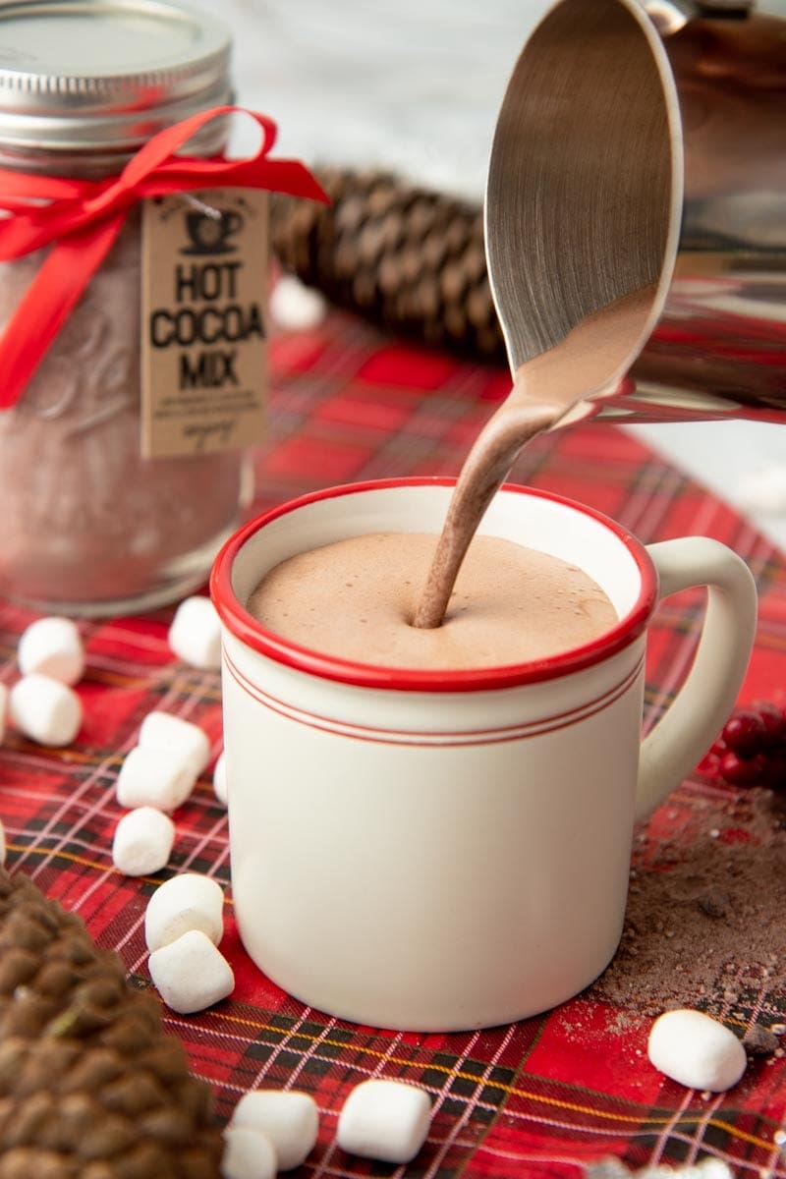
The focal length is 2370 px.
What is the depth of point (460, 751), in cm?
43.6
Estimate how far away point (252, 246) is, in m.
0.617
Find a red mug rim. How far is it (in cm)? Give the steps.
Location: (415, 674)
Endpoints: (213, 600), (648, 618)
Span in the image = √((648 - 213)² + (618 - 600)²) = 435 px
Real span ≈ 8.0 cm
Distance from the camera = focal length · real span / span in the image = 2370 · 8.0 / 435 = 43.6 cm
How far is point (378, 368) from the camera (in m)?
0.798
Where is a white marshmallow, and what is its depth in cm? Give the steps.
Location: (697, 1050)
Endpoints: (651, 1028), (742, 1074)
Span in the image = √((742 - 651)² + (1074 - 1028)²) = 102 px
Real span ≈ 1.9 cm
Distance from the camera = focal length · real span / span in the image = 2370 · 1.9 / 102 = 44.1 cm
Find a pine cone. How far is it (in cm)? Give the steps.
Location: (394, 258)
Endpoints: (276, 196), (497, 319)
Span in the image = √((497 - 276)² + (319 - 196)²) = 253 px
Real span ≈ 8.3 cm
Distance from the camera = focal length · real span / span in the image = 2370 · 8.3 / 253 = 77.8 cm
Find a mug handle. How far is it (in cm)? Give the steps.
Location: (707, 661)
Endpoints: (644, 817), (719, 541)
Span in the image = √((719 - 644)² + (817 - 541)²) = 286 px
Real span ≈ 6.0 cm
Distance from the camera = focal length · real span / span in the image = 2370 · 6.0 / 286 = 49.7 cm
